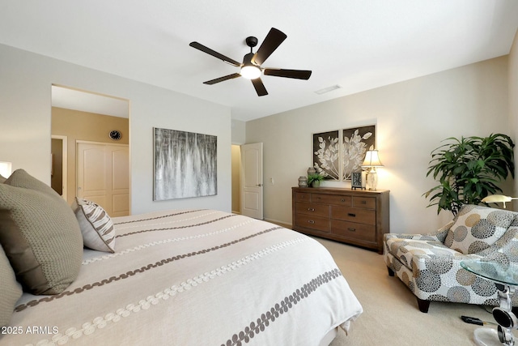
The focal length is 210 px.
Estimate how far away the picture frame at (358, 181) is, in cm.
361.5
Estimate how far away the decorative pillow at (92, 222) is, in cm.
111.8
